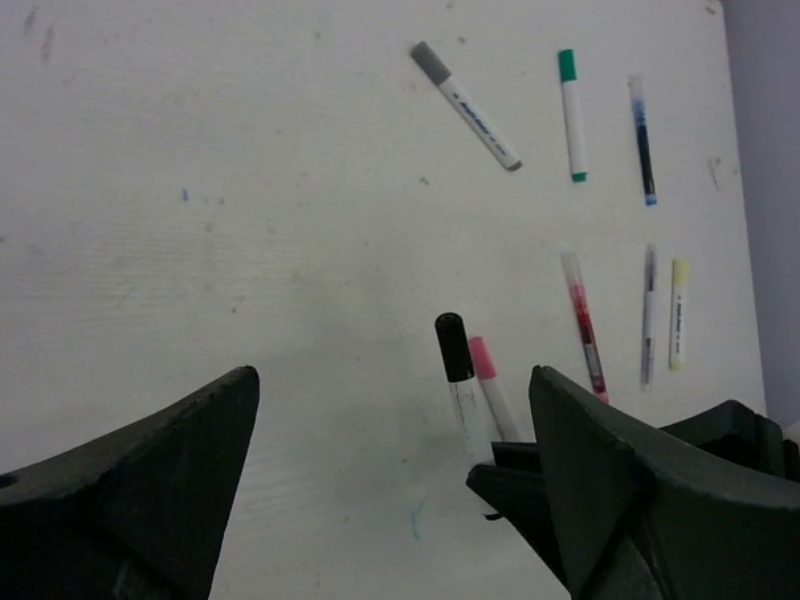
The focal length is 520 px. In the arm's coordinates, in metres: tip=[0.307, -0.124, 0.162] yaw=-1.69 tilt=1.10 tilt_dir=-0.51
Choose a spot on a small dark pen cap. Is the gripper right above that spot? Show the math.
Small dark pen cap: at (448, 325)
Where the gripper would land: (230, 362)
Gap right in the picture ≈ 0.058 m
Gap up in the picture ≈ 0.018 m
Picture right, in the arm's axes = (cos(yaw), sin(yaw)) = (cos(-1.69), sin(-1.69)) = (-0.119, -0.993)
Picture up, in the arm's axes = (-sin(yaw), cos(yaw)) = (0.993, -0.119)
Move = gap right * picture right + gap up * picture up = 0.058 * (-0.119, -0.993) + 0.018 * (0.993, -0.119) = (0.011, -0.060) m
New position = tip + move = (0.307, -0.124) + (0.011, -0.060) = (0.318, -0.184) m
Length of the move = sqrt(0.011^2 + (-0.060)^2) = 0.061 m
Lined up (within 0.02 m)? 0.061 >= 0.02, so no
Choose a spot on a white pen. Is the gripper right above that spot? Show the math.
White pen: at (424, 56)
Where the gripper would land: (230, 362)
Gap right in the picture ≈ 0.120 m
Gap up in the picture ≈ 0.214 m
Picture right, in the arm's axes = (cos(yaw), sin(yaw)) = (cos(-1.69), sin(-1.69)) = (-0.119, -0.993)
Picture up, in the arm's axes = (-sin(yaw), cos(yaw)) = (0.993, -0.119)
Move = gap right * picture right + gap up * picture up = 0.120 * (-0.119, -0.993) + 0.214 * (0.993, -0.119) = (0.198, -0.145) m
New position = tip + move = (0.307, -0.124) + (0.198, -0.145) = (0.505, -0.269) m
Length of the move = sqrt(0.198^2 + (-0.145)^2) = 0.245 m
Lined up (within 0.02 m)? 0.245 >= 0.02, so no
